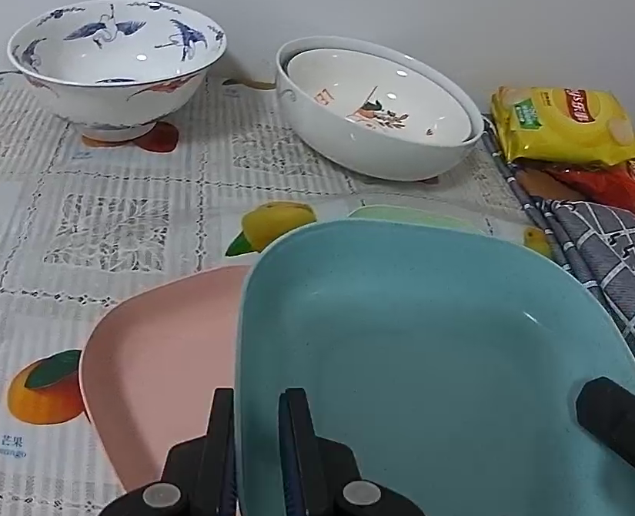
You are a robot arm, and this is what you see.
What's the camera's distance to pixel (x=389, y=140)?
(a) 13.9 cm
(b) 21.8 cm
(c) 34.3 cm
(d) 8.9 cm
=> c
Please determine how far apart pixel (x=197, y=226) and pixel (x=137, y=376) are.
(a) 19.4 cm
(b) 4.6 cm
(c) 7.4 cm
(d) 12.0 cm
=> d
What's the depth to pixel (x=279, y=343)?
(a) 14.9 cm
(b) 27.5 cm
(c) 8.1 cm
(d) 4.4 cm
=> a
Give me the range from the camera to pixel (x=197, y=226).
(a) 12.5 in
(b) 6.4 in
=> a
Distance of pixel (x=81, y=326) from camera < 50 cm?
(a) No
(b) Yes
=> b
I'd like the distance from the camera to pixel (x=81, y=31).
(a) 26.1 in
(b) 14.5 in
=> b
